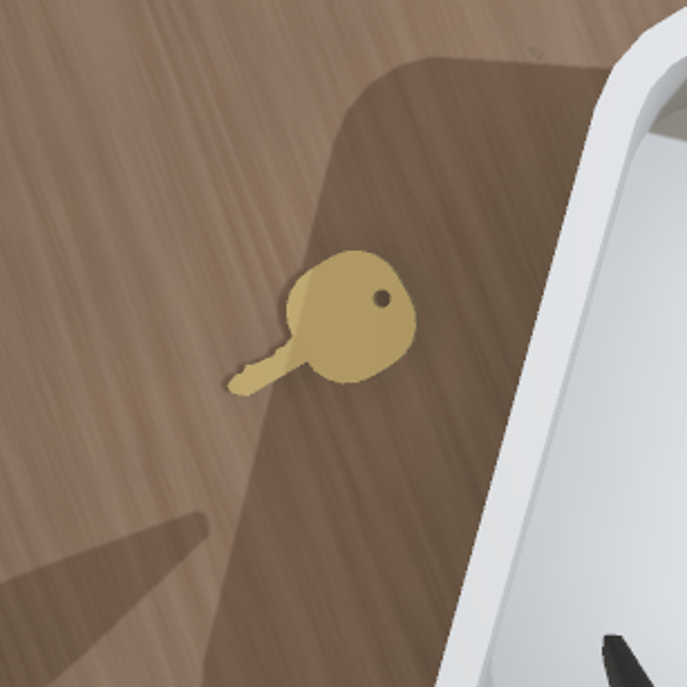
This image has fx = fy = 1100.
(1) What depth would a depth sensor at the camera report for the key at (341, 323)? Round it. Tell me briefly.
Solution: Estimated at 24 cm.
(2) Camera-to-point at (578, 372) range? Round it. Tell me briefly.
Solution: About 23 cm from the camera.
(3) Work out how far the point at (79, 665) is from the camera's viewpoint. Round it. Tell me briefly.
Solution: 27 cm or so.
